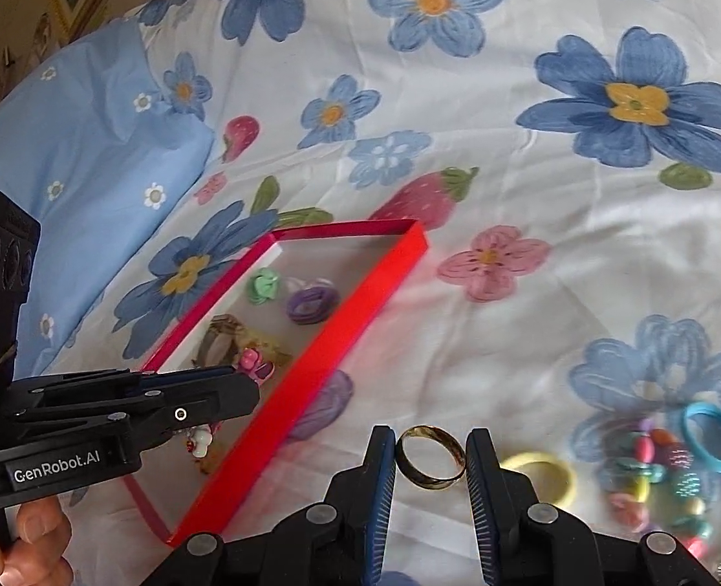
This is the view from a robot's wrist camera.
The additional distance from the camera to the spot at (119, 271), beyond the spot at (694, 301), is 48 cm.
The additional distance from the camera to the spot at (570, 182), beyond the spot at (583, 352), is 11 cm.
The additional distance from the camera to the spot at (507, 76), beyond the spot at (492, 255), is 16 cm.
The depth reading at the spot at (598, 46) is 36 cm.
